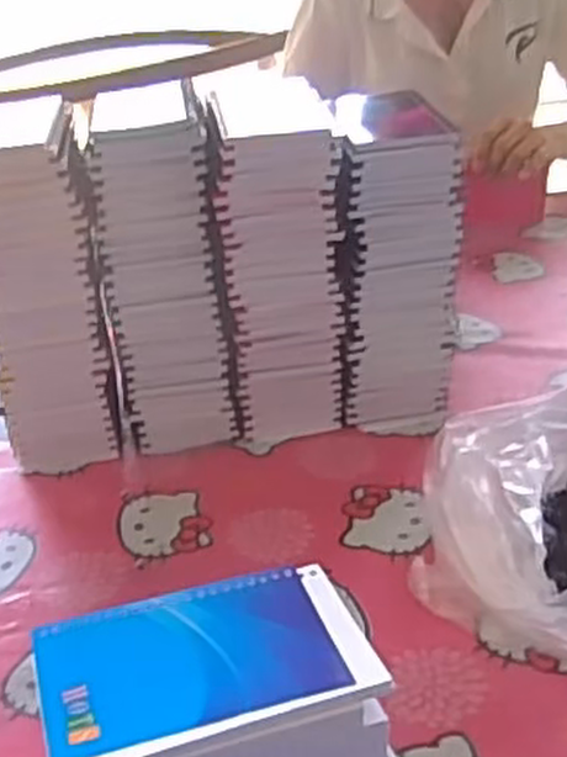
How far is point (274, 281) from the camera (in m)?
0.771
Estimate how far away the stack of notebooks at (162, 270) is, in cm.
82.7
